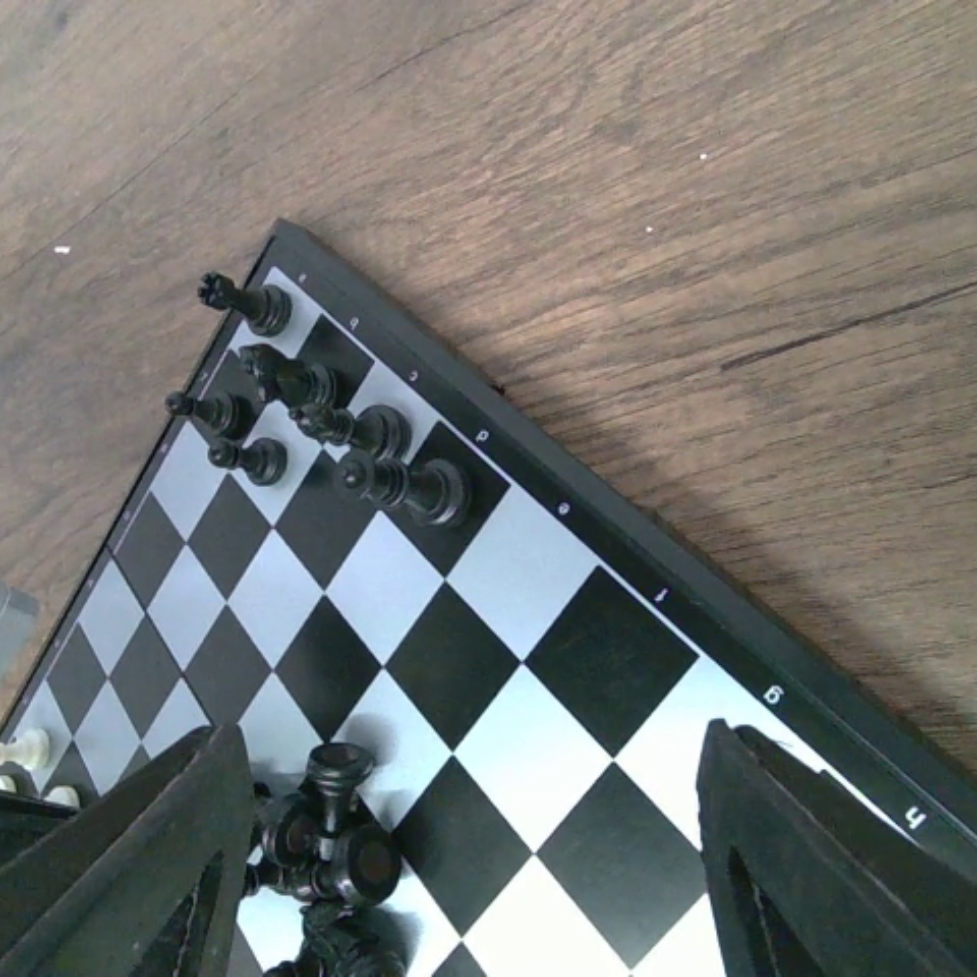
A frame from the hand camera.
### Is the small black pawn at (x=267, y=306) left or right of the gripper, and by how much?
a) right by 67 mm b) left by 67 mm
b)

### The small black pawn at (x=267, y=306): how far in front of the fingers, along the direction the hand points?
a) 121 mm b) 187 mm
b)

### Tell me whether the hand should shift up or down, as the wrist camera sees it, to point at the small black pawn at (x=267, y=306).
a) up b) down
a)

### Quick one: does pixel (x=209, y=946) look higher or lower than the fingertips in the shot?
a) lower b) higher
a)

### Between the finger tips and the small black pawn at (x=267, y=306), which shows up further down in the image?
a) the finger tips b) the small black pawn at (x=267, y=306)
a)

